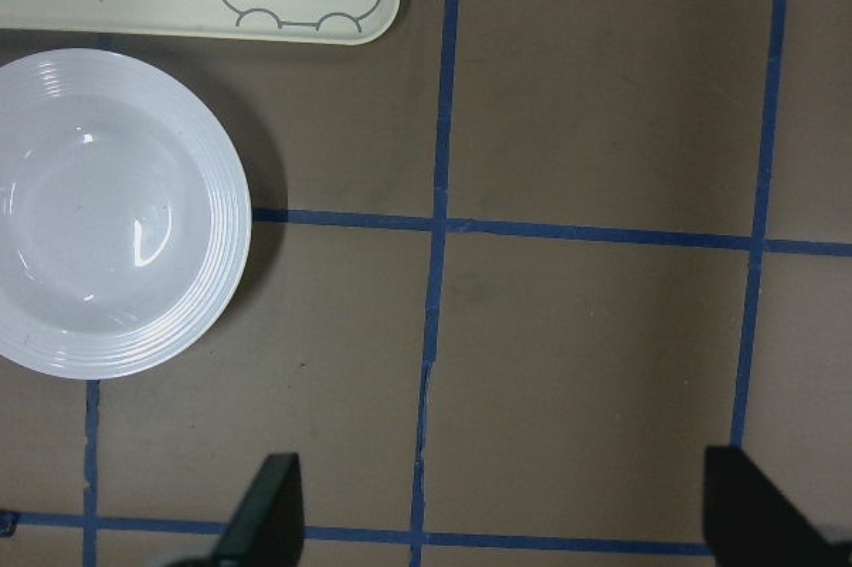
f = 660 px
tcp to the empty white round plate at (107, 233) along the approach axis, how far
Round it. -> Estimated 12 in.
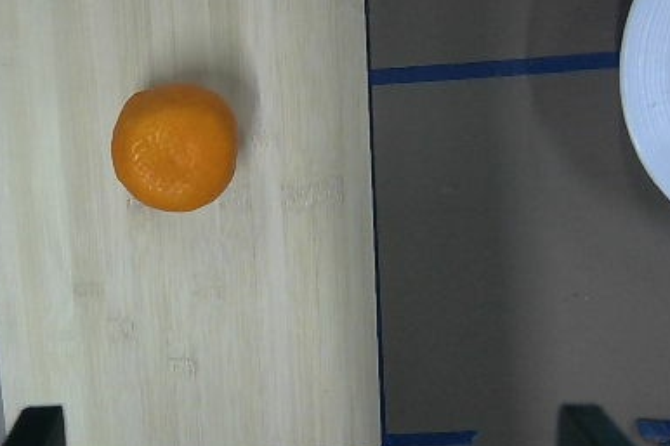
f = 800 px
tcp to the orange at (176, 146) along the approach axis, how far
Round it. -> Estimated 11 in.
